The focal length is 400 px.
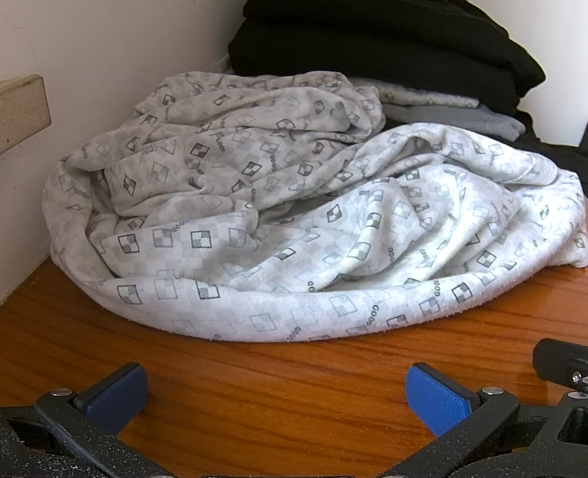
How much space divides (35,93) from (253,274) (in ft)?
0.472

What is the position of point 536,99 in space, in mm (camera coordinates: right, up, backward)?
(434, 256, -583)

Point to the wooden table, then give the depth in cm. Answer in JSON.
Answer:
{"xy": [268, 389], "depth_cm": 15.8}

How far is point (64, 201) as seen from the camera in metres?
0.194

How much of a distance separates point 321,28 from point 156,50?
0.184 meters

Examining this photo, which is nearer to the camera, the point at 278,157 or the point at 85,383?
the point at 85,383

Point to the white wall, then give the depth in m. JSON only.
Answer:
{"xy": [109, 18], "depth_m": 0.237}

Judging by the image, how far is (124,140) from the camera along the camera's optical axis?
0.232 m

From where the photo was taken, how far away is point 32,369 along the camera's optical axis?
0.500 ft

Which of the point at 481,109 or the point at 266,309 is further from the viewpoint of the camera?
the point at 481,109

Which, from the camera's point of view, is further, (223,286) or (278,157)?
(278,157)

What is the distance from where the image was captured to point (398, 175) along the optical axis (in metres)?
0.266

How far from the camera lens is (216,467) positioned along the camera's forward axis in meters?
0.127

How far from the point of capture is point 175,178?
8.05 inches

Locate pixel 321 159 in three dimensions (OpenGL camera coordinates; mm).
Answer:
(19, 55, -270)

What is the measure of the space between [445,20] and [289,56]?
0.579 feet

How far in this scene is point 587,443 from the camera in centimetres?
6.7

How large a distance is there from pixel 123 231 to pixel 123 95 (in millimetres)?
144

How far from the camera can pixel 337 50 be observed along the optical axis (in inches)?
15.62

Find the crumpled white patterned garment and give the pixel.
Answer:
[296,230]
